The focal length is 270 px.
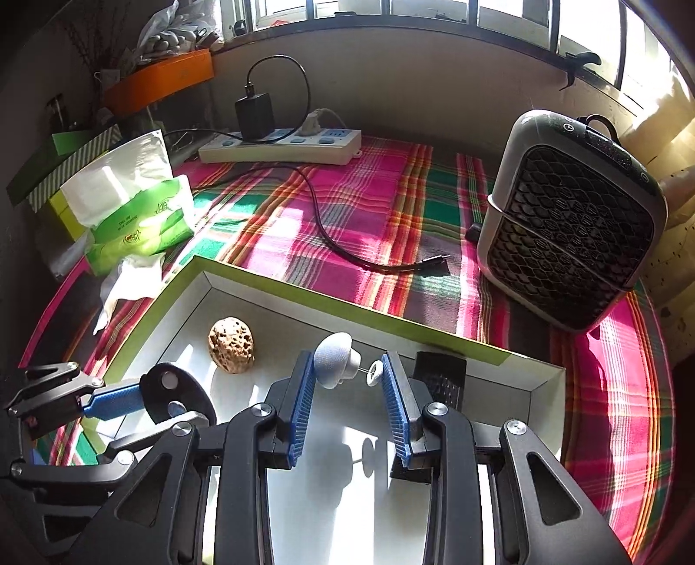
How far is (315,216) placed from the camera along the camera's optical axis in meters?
0.232

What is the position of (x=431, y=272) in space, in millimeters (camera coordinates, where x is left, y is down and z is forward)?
(-63, -14, 189)

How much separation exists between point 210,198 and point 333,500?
317 millimetres

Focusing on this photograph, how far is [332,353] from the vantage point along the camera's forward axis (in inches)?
4.25

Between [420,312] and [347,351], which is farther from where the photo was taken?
[420,312]

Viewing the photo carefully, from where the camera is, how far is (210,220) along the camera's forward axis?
0.807 ft

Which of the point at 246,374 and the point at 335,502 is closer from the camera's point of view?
the point at 335,502

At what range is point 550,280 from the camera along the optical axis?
5.14 inches

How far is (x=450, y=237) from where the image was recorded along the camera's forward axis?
216 millimetres

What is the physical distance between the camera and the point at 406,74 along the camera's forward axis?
314 mm

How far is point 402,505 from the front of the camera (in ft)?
0.322

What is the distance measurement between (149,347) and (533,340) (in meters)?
0.258

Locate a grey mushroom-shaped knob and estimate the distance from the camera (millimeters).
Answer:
(334, 360), 106 millimeters

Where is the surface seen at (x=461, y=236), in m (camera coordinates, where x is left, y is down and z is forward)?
(-0.103, -0.049, 0.218)

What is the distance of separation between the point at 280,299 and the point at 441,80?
0.411 meters

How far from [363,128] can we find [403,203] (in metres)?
0.261

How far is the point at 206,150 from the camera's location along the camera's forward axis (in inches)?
13.29

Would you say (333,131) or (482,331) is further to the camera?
(333,131)
